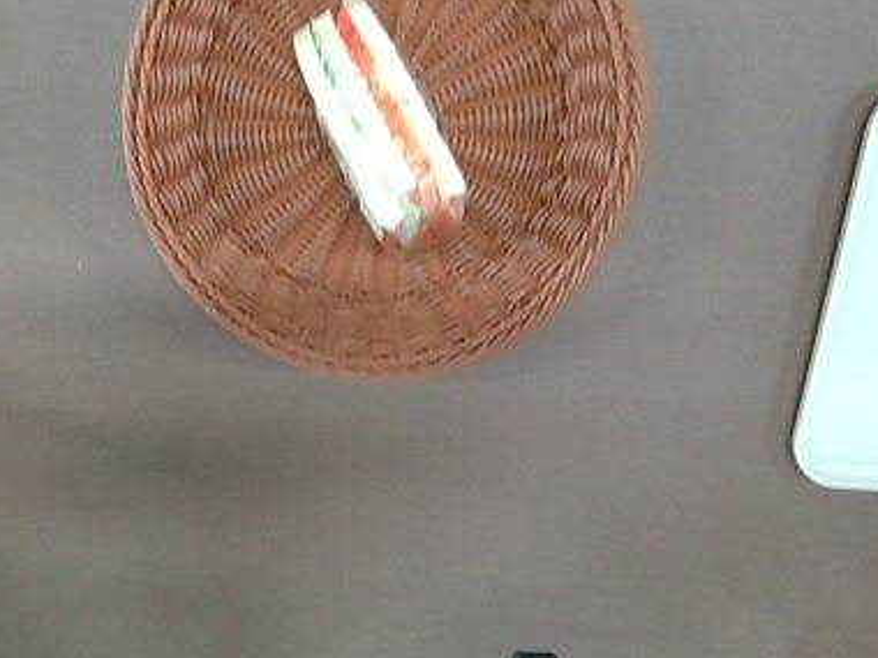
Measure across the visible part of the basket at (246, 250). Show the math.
Actual size ≈ 29.2 cm
Edge pixels: (123, 107), (645, 107)
Size in the image = 645 − 123 = 522 px
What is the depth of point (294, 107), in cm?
54.5
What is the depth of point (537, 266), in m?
0.544
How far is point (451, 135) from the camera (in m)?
0.547
